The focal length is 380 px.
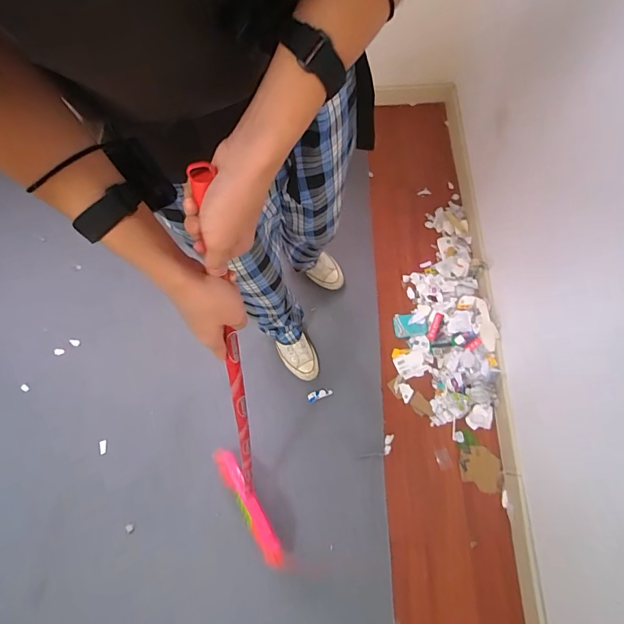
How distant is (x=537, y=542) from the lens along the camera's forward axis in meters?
1.025

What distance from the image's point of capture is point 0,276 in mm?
1792

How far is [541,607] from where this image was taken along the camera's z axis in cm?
100.4

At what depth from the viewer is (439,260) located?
1.385m

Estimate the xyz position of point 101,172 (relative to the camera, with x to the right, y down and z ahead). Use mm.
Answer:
(-185, -123, 337)

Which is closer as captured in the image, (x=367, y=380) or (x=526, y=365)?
(x=526, y=365)

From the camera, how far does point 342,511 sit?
1.174 metres

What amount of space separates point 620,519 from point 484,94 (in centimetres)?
120.3

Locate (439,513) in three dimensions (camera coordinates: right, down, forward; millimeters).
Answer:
(387, 610, 1156)

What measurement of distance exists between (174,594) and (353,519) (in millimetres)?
574

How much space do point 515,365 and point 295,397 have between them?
2.237ft

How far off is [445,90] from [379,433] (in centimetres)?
135.9

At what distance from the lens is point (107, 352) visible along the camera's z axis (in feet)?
4.497

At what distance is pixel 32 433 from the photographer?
49.97 inches

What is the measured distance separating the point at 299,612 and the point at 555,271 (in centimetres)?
115.3

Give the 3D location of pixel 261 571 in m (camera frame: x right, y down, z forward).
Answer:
(-0.149, 0.773, 1.135)

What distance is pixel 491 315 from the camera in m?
1.227

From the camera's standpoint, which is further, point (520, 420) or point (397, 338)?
point (397, 338)

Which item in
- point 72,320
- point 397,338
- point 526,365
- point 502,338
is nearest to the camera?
point 526,365

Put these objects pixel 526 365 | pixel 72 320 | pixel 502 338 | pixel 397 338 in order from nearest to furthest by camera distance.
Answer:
pixel 526 365 → pixel 502 338 → pixel 397 338 → pixel 72 320

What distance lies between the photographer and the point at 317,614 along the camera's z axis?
1084 millimetres

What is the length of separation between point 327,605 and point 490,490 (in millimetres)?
589

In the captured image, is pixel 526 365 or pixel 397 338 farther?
pixel 397 338
